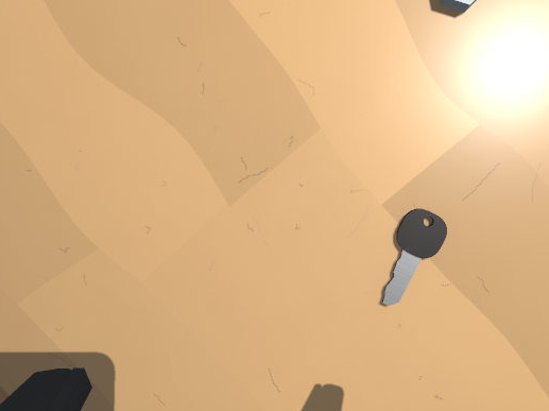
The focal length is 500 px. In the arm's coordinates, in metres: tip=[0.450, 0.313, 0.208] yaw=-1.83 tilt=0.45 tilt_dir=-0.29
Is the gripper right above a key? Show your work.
Key: pixel (413, 250)
Where the gripper would land: (335, 271)
Offset right in the image ≈ 0.031 m
Offset up in the image ≈ 0.008 m
Image right, in the arm's axes = (cos(yaw), sin(yaw)) = (cos(-1.83), sin(-1.83)) = (-0.256, -0.967)
Image up, in the arm's axes = (-sin(yaw), cos(yaw)) = (0.967, -0.256)
Move = offset right * image right + offset up * image up = 0.031 * (-0.256, -0.967) + 0.008 * (0.967, -0.256) = (0.000, -0.032) m
Goal = tip + move = (0.450, 0.313) + (0.000, -0.032) = (0.450, 0.281) m
Distance to move = sqrt(0.000^2 + (-0.032)^2) = 0.032 m
Lined up (within 0.02 m)? 0.032 >= 0.02, so no
